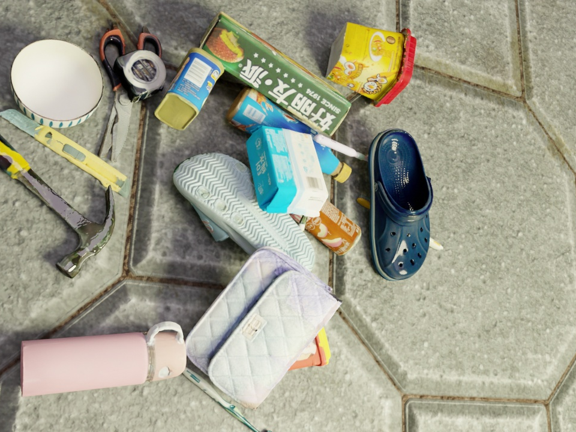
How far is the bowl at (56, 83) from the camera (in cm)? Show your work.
Opposite edges: (11, 83), (104, 83)
True span parallel to the image plane ≈ 12.5 cm
Span in pixels = 104 - 11 = 93 px
Focal length ≈ 550 px
Distance = focal length × true span / span in pixels = 550 × 12.5 / 93 = 73.9 cm
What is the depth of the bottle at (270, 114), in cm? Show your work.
Opposite edges: (233, 101), (350, 174)
True span parallel to the image plane ≈ 21.9 cm
Span in pixels = √((350 - 233)² + (174 - 101)²) = 138 px
Distance = focal length × true span / span in pixels = 550 × 21.9 / 138 = 87.3 cm
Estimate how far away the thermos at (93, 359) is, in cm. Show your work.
Opposite edges: (20, 371), (185, 348)
True span parallel to the image plane ≈ 20.8 cm
Span in pixels = √((185 - 20)² + (371 - 348)²) = 167 px
Distance = focal length × true span / span in pixels = 550 × 20.8 / 167 = 68.5 cm
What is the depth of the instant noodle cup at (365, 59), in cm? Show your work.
Opposite edges: (327, 66), (414, 65)
True span parallel to the image plane ≈ 15.0 cm
Span in pixels = √((414 - 327)² + (66 - 65)²) = 87 px
Distance = focal length × true span / span in pixels = 550 × 15.0 / 87 = 94.8 cm
